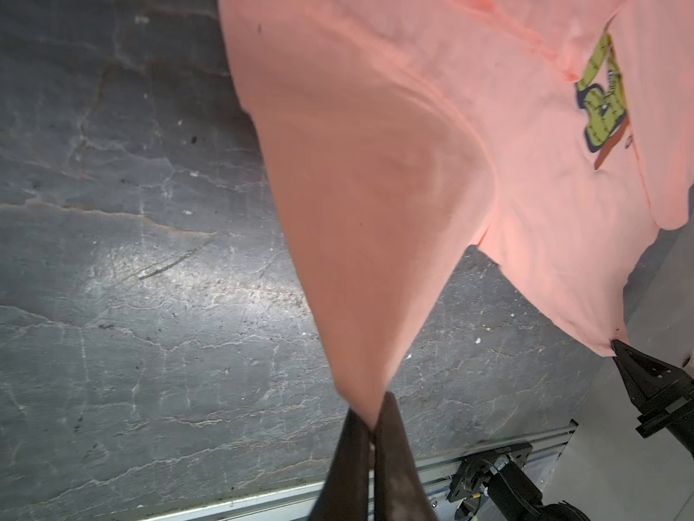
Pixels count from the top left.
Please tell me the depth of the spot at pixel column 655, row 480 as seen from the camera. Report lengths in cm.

About 51.1 cm

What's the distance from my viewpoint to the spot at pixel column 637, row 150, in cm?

About 31.2 cm

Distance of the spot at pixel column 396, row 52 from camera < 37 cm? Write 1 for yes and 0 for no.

1

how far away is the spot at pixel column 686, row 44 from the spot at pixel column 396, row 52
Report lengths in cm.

About 38.1 cm

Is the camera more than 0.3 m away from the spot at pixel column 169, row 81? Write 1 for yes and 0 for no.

0

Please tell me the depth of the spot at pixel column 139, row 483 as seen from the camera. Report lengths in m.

About 0.204 m

